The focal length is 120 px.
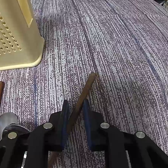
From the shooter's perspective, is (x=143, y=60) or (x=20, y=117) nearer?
(x=20, y=117)

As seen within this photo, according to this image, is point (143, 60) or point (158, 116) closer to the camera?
point (158, 116)

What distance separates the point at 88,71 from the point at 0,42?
120 millimetres

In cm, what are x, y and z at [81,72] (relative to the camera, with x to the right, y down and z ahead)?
(-0.3, -1.5, 15.2)

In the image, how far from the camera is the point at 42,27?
0.654ft

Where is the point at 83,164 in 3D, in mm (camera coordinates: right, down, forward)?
(1, 85, 103)

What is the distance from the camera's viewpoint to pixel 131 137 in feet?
0.228

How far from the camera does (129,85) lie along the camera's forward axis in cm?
14.1

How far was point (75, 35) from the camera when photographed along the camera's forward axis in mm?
183

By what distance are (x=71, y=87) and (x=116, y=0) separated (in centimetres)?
27.3

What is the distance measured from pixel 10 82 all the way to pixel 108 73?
5.49 inches

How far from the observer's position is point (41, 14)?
0.224m

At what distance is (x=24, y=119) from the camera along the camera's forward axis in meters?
0.125

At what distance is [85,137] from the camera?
0.117 meters

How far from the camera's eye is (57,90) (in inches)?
5.56

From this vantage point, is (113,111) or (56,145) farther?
(113,111)

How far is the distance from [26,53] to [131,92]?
0.143 meters
